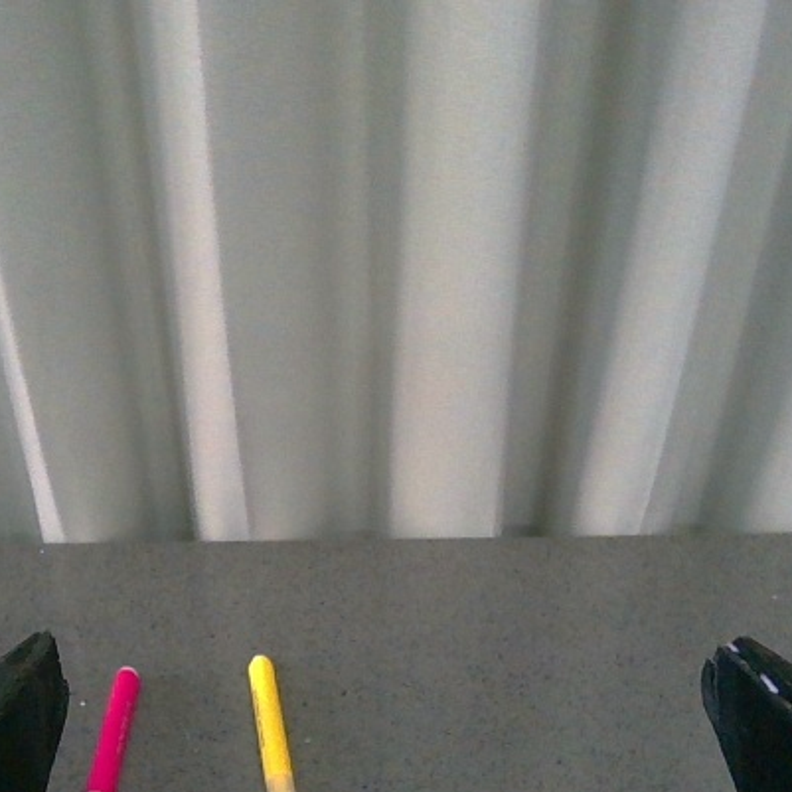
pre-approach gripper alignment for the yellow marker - 3 cm left, then 29 cm down
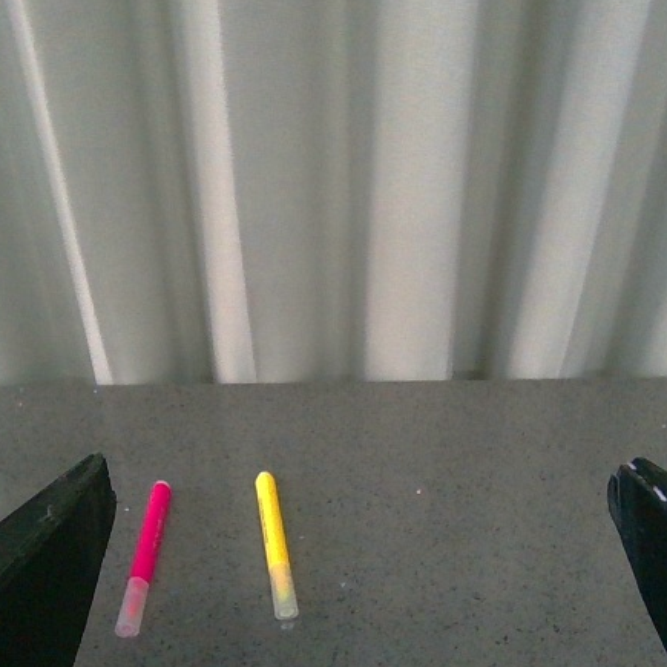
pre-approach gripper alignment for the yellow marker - 3 cm left, then 29 cm down
